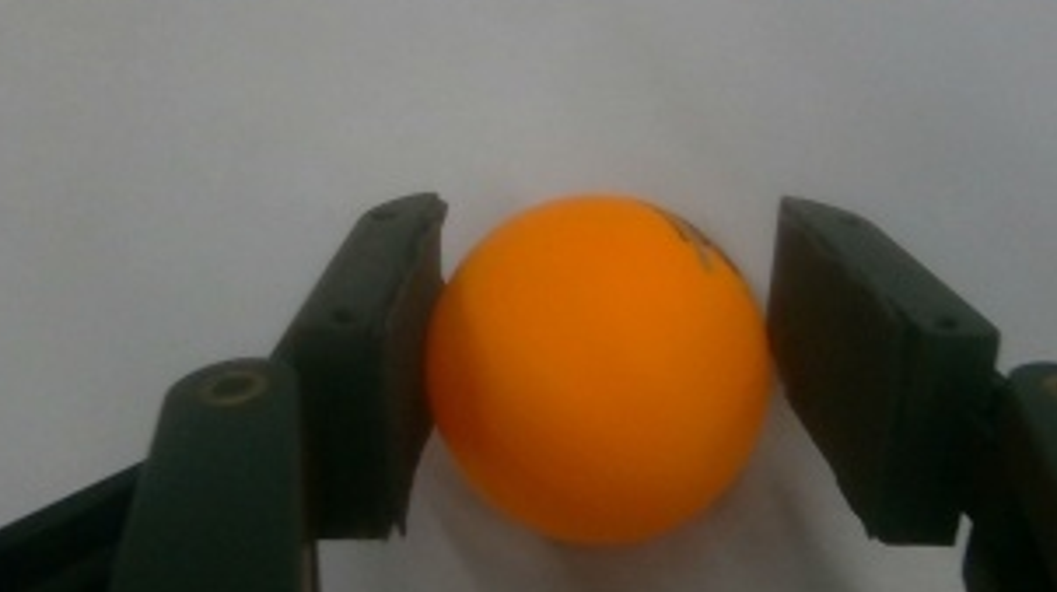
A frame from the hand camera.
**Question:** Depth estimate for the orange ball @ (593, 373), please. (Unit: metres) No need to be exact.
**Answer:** Around 0.08 m.

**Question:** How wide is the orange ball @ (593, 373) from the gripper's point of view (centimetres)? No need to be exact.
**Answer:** About 4 cm, judging by the image.

